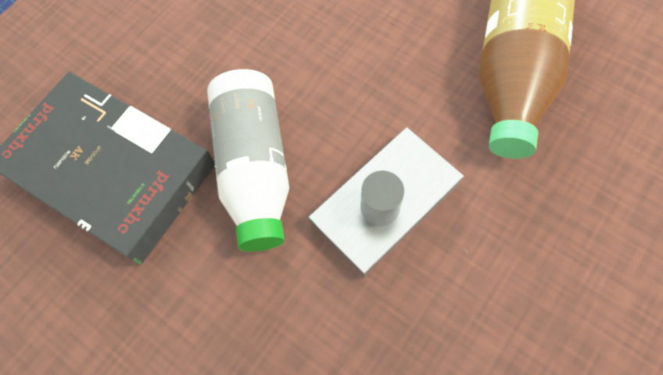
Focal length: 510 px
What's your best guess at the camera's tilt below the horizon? 68 degrees.
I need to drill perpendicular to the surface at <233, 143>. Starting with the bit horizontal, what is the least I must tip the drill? 74 degrees.
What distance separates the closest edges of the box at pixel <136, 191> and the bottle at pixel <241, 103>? 4 millimetres.
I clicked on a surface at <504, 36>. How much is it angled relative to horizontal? 42 degrees.
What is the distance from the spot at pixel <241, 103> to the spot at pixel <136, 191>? 93 millimetres.
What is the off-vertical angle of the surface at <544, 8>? 85 degrees.
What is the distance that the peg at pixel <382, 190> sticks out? 32 millimetres.
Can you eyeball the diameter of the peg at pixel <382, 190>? 27 millimetres.
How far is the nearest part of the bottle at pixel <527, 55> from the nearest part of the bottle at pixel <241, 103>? 139 millimetres.
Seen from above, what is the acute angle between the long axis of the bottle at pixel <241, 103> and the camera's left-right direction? 80 degrees.
